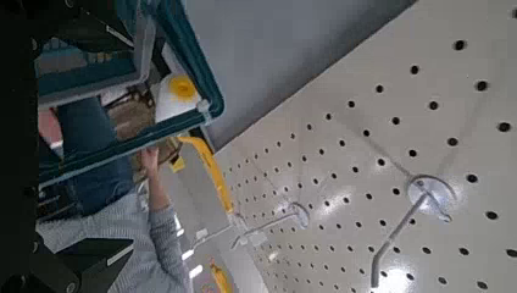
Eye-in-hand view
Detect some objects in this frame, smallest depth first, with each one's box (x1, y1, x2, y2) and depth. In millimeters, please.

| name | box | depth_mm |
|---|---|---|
| metal pegboard hook | [371, 176, 456, 288] | 207 |
| yellow plastic tool | [177, 137, 233, 214] | 304 |
| metal pegboard hook | [230, 203, 310, 249] | 342 |

